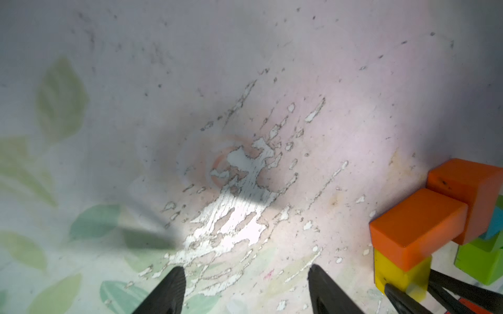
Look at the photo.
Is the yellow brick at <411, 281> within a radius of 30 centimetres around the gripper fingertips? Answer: yes
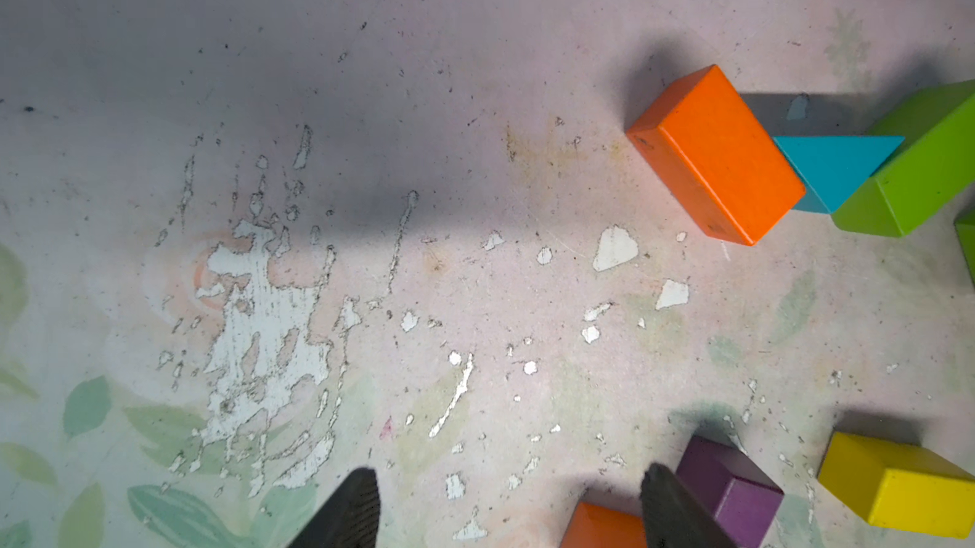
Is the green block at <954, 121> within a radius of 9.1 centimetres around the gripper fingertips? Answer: no
